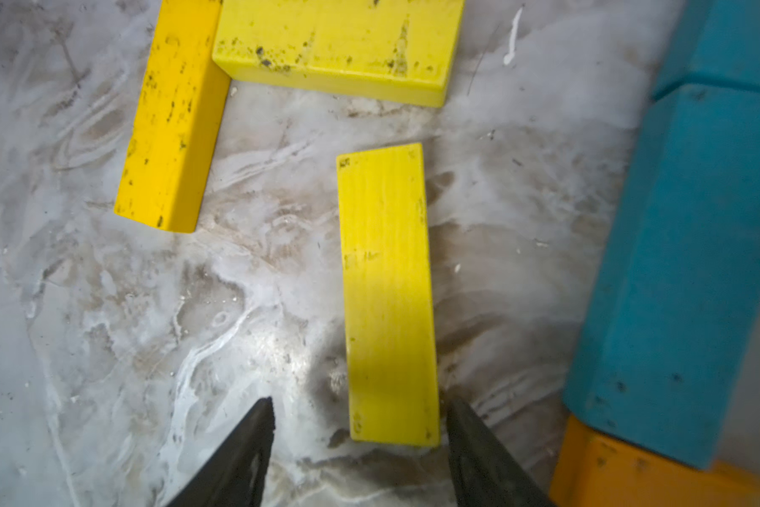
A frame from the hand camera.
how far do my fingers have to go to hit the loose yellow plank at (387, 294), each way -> 0.8 cm right, 3.6 cm up and 1.4 cm forward in the hand's frame.
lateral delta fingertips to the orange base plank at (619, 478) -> Approximately 6.9 cm right.
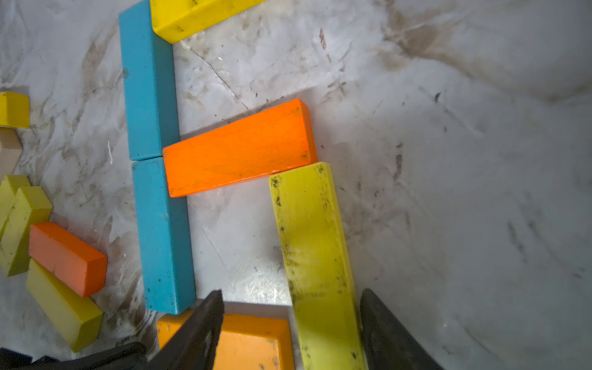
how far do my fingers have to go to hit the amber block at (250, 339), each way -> 2.2 cm left, 2.8 cm down and 0.0 cm back in the hand's frame.
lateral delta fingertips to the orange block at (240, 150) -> Approximately 2.7 cm left.
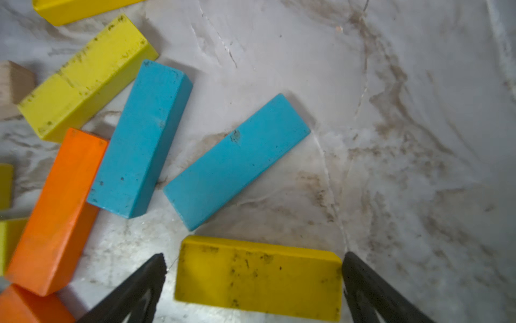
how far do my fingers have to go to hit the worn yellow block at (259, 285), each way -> 0.2 cm right, 0.7 cm down and 0.6 cm back in the hand's frame.
